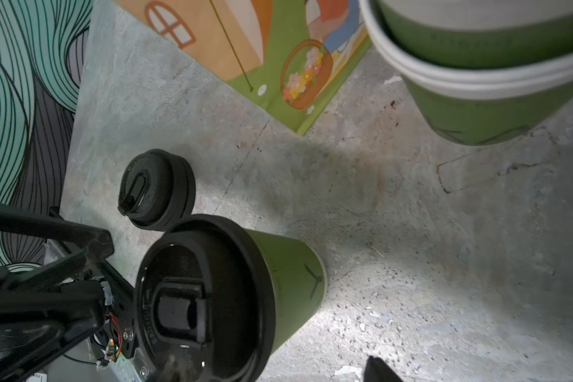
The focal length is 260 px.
To move the green paper cup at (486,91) onto the spot of the black lid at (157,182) by the shortest path, which way does it go in the image, left or right?
[a] left
[b] right
-> [a]
Should a planner that only sees the left half of the picture be able to grasp the black lid?
[a] yes
[b] no
-> [a]
Mirror this picture across its vertical midline: is the green paper cup now left or right of centre?
[a] right
[b] left
-> [b]
A time-of-flight sensor at the camera times light round trips. Which gives the longer round trip: the green paper cup or the black lid?
[a] the green paper cup
[b] the black lid
-> [b]
Considering only the black lid and the green paper cup, is the green paper cup in the foreground or the background?
[a] the foreground
[b] the background
-> [a]
